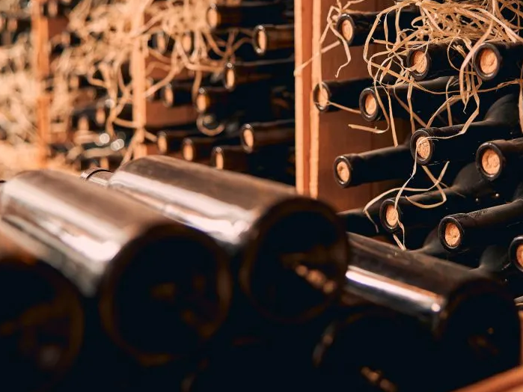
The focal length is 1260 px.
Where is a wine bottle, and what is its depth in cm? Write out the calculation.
Position in the image: (250, 232)
Opposite edges: (133, 160), (340, 287)
Size in pixels = sqrt((340 - 133)^2 + (287 - 160)^2) = 243 px
Real size ≈ 15.5 cm
Distance from the camera = focal length * real size / size in pixels = 1260 * 15.5 / 243 = 80.4 cm
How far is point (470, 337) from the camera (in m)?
0.846
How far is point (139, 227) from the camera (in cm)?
75.1
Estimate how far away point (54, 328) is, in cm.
73.3
